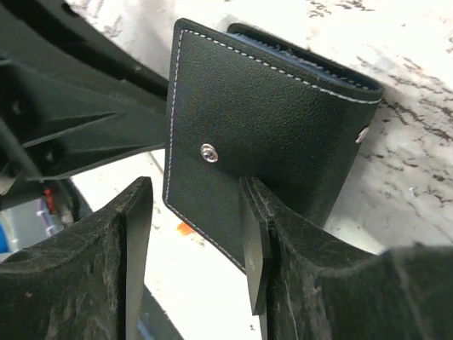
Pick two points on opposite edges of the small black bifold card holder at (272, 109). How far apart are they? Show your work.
Real size ≈ 7.8 cm
Edges: (167, 112), (339, 188)
Apparent size = sqrt((339 - 167)^2 + (188 - 112)^2) = 188 px
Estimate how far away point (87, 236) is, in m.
0.084
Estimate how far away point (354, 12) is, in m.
0.123
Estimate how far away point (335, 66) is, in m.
0.130
